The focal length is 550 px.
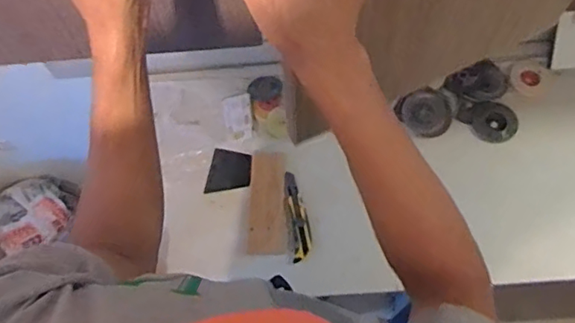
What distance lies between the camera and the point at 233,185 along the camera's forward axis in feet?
4.06

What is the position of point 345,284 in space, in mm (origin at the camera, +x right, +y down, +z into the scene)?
(123, 262, 1166)

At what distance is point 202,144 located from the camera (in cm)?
127.2

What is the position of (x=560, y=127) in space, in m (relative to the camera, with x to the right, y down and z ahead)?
(0.626, -0.078, 1.256)

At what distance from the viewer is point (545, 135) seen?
124.4cm

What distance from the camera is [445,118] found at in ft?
4.07

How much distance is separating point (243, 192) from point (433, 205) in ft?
2.75

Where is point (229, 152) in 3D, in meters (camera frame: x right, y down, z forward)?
(-0.135, -0.020, 1.264)

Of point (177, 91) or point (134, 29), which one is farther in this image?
point (177, 91)

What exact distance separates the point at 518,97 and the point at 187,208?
805 mm

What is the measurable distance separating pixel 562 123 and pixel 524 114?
3.46 inches

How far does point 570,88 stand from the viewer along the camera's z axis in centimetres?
129.9

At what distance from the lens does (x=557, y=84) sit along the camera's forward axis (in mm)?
1303

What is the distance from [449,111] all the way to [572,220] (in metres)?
0.36

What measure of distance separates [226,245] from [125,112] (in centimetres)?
78.3

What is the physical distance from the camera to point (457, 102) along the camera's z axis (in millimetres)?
1259

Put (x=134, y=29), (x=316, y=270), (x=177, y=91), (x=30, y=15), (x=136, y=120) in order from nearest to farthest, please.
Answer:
1. (x=134, y=29)
2. (x=136, y=120)
3. (x=30, y=15)
4. (x=316, y=270)
5. (x=177, y=91)

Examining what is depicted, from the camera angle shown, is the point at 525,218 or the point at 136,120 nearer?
the point at 136,120

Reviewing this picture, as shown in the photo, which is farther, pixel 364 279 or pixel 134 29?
pixel 364 279

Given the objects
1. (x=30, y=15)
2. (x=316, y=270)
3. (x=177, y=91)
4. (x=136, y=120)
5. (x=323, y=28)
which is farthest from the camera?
(x=177, y=91)

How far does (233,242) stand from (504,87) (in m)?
0.72

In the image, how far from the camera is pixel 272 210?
1.21 metres

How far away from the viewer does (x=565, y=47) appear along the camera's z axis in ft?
4.24
